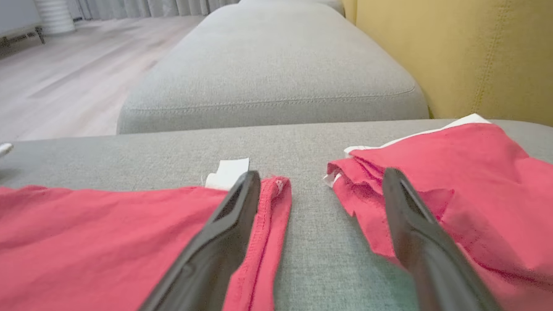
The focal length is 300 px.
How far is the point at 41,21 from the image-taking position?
2.580 m

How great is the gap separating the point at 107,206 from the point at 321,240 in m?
0.141

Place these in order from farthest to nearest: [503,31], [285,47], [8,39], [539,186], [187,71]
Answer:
1. [8,39]
2. [285,47]
3. [187,71]
4. [503,31]
5. [539,186]

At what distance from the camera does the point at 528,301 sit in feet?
0.384

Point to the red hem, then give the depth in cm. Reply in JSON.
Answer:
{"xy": [267, 229], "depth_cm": 18.7}

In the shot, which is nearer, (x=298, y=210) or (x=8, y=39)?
(x=298, y=210)

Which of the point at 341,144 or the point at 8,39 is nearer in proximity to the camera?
the point at 341,144

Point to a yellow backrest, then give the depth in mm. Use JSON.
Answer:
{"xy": [508, 13], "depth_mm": 368}

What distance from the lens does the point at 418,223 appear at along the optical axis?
0.077 m

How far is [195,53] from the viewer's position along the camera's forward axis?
659 mm

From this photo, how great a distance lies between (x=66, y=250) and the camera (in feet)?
0.634

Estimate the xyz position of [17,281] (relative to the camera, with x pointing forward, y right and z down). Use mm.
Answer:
(177, -139, 68)

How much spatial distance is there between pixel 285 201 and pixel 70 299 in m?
0.127

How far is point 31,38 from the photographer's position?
2.847 m

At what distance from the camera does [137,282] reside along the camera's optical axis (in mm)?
169

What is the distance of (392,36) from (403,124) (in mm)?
556

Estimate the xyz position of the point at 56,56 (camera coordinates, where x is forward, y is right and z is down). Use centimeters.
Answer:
(225.0, -150.6, -68.4)

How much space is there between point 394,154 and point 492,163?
0.242 ft

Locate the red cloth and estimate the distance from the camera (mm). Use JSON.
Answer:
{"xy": [496, 216], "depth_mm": 131}

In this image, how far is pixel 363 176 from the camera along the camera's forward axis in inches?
7.44
